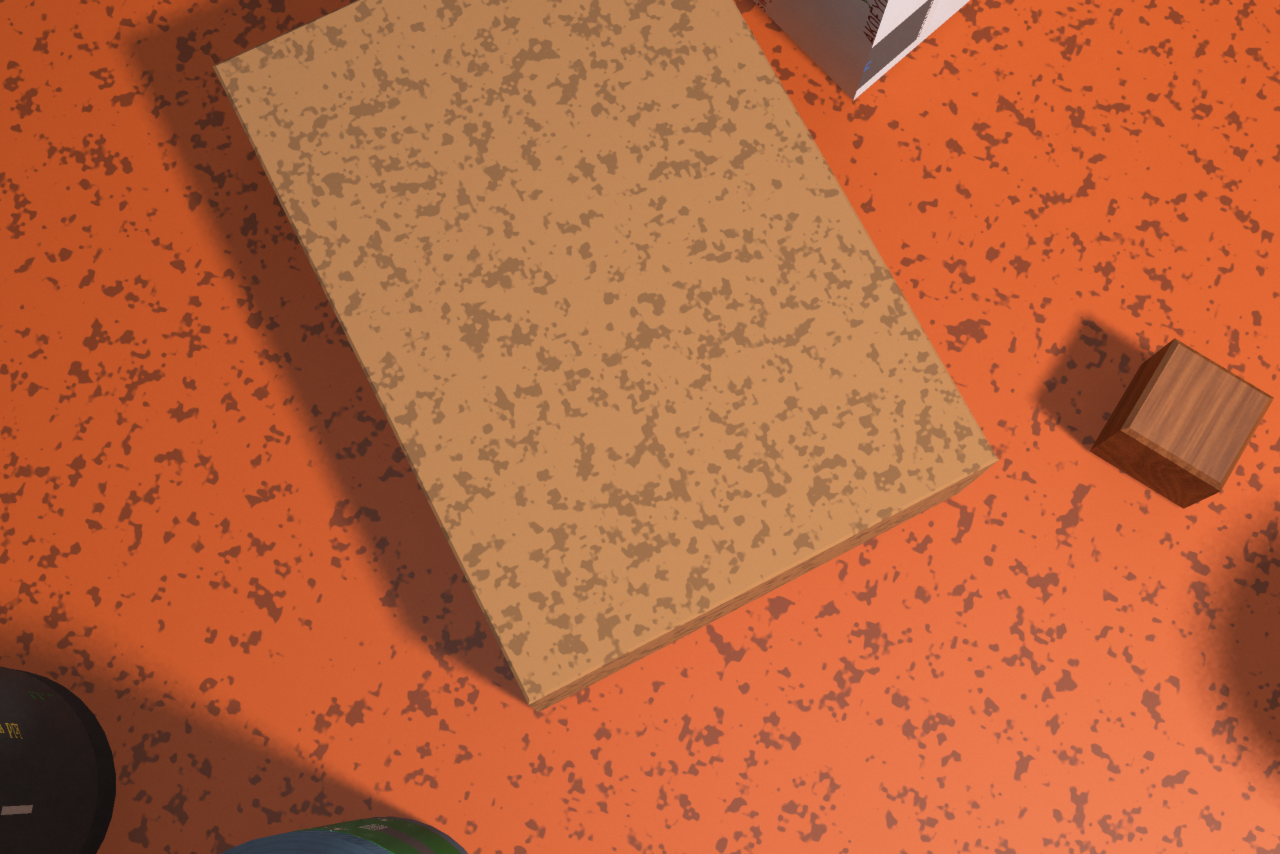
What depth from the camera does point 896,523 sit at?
419 millimetres

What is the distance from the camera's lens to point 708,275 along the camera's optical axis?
393 mm

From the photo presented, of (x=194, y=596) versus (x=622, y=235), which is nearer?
(x=622, y=235)

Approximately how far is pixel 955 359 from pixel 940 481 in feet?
0.227

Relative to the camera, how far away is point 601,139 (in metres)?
0.401

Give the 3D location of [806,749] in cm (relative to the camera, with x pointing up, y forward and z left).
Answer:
(-8.7, 41.6, -4.5)

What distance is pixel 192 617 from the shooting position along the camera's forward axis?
0.422m

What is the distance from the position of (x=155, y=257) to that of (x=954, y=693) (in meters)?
0.257

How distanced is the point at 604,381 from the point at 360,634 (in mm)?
102

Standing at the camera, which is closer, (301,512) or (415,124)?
(415,124)

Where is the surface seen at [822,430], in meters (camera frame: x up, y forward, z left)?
(-0.001, 0.385, -0.045)

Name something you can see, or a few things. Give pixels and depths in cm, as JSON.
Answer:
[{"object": "box", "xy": [603, 309], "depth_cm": 39.1}]

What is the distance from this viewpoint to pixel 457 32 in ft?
1.335

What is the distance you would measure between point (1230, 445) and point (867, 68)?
0.144 metres

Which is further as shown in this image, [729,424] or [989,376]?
[989,376]

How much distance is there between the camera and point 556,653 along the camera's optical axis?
37.2cm

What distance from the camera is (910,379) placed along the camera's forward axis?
0.388 metres

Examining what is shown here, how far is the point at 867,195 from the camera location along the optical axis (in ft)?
1.481
